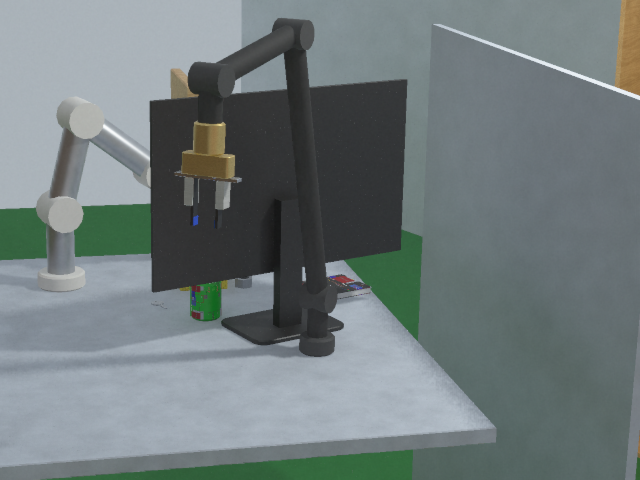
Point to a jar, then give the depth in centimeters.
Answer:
[206, 301], 286.5 centimeters

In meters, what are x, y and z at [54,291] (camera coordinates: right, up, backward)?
(-0.594, -0.115, -3.051)

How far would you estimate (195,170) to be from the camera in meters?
2.25

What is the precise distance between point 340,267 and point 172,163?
2.566 ft

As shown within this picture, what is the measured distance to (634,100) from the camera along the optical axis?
7.716 ft

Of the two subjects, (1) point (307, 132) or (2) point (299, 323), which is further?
(2) point (299, 323)

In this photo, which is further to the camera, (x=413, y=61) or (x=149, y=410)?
(x=413, y=61)

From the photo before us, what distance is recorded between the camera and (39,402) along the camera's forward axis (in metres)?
2.43

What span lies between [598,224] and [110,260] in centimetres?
129.4

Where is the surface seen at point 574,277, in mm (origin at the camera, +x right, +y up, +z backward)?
(490, -72, -2626)

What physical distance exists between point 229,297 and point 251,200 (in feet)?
1.23

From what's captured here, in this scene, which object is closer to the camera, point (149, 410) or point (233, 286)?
point (149, 410)

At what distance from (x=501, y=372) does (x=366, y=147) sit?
596mm

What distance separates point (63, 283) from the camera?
3.05 metres

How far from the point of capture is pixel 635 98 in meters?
2.35

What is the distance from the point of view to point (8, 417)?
2.36m

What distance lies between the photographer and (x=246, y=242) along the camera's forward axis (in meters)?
2.76

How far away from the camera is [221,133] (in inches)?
88.03
